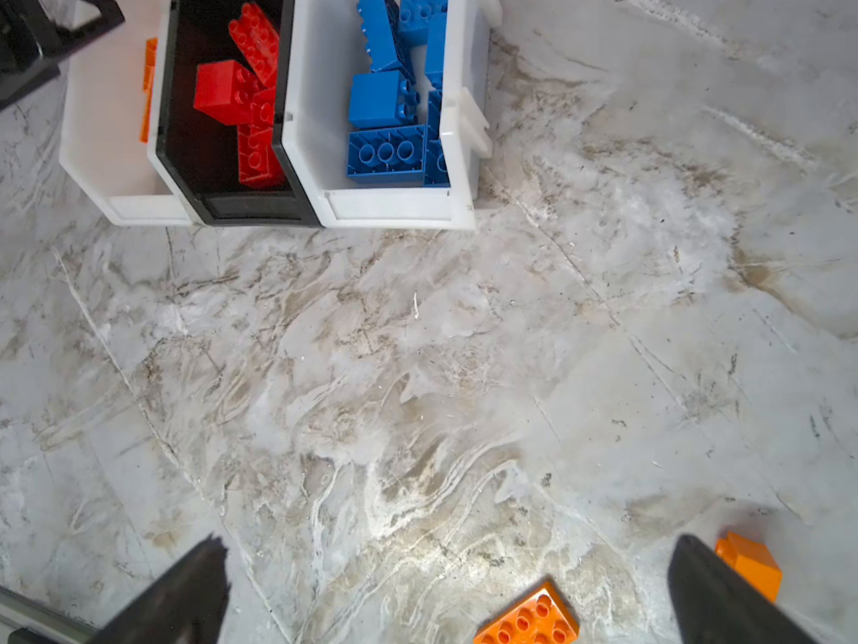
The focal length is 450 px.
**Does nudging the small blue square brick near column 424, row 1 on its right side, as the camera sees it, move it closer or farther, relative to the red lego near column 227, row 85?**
closer

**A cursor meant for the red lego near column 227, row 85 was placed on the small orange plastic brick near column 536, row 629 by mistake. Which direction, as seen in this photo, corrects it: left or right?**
left

